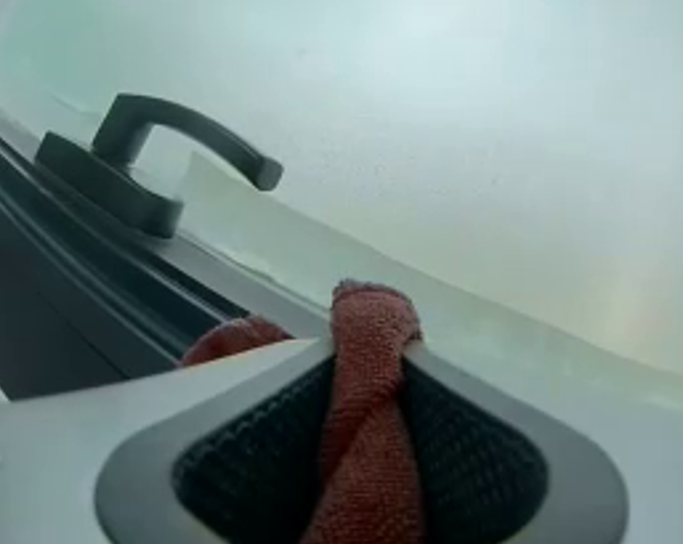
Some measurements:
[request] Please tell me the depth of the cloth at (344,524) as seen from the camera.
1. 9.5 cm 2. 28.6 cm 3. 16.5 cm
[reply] 1.
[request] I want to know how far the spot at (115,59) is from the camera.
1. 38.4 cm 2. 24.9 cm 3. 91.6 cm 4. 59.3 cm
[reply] 2.
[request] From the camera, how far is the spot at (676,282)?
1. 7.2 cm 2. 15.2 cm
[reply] 2.
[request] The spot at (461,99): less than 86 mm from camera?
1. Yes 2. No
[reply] 2.
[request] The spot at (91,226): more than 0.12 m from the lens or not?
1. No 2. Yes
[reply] 2.
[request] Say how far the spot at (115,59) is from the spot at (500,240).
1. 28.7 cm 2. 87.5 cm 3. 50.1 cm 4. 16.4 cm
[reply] 1.
